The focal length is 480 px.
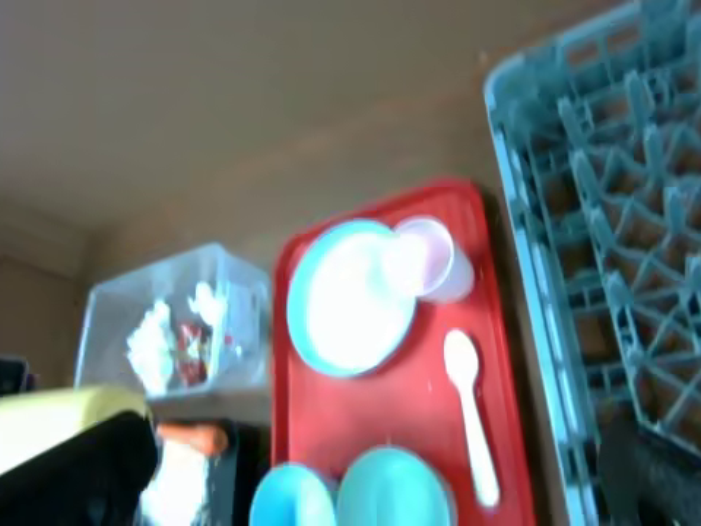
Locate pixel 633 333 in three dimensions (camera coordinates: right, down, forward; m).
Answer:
(0.232, 0.058, 0.376)

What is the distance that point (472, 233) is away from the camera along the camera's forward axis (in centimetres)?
50.2

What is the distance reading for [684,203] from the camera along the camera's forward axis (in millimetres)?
368

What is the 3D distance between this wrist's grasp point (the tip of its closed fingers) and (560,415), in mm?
275

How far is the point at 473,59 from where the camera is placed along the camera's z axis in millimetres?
567

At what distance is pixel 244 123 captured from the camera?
68.7cm

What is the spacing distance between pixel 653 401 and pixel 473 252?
0.694 feet

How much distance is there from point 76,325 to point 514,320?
870 millimetres

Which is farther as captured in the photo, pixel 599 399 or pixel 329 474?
pixel 329 474

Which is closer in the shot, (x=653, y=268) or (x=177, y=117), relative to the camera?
(x=653, y=268)

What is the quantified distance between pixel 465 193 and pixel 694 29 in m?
0.243

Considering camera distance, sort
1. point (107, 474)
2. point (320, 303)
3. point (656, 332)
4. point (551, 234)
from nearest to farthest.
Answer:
point (107, 474)
point (656, 332)
point (551, 234)
point (320, 303)

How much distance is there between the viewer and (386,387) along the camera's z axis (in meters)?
0.513

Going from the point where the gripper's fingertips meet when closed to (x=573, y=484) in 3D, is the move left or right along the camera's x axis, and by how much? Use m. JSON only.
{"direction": "right", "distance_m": 0.144}

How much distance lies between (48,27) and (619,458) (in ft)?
2.139

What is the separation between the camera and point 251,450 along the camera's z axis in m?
0.593

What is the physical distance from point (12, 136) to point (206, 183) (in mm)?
277

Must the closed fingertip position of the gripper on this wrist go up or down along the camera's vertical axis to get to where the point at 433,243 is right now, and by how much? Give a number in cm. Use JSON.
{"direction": "up", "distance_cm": 5.3}

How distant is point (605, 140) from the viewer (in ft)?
1.447

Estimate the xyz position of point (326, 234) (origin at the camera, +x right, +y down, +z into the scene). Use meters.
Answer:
(-0.029, -0.036, 0.600)

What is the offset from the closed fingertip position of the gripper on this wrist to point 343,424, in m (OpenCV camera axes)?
(-0.011, 0.146, 0.438)

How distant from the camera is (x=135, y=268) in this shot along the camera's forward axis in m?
0.886

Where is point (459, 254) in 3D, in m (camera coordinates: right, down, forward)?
(0.101, -0.007, 0.433)

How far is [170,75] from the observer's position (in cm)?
59.7

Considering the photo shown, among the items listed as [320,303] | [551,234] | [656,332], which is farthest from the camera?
[320,303]

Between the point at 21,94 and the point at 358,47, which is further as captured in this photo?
the point at 21,94

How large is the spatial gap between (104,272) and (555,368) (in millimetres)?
879
